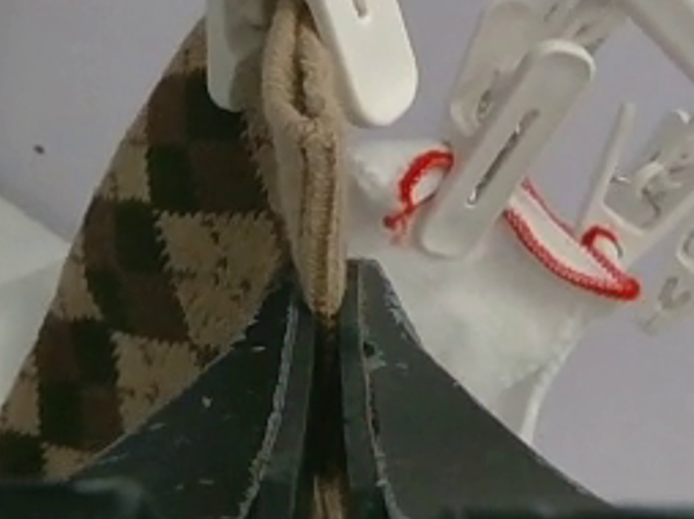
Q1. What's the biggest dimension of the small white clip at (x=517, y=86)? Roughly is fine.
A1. around 5 centimetres

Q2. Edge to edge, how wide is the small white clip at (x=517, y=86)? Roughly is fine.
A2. around 2 centimetres

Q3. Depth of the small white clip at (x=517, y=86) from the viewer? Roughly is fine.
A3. around 20 centimetres

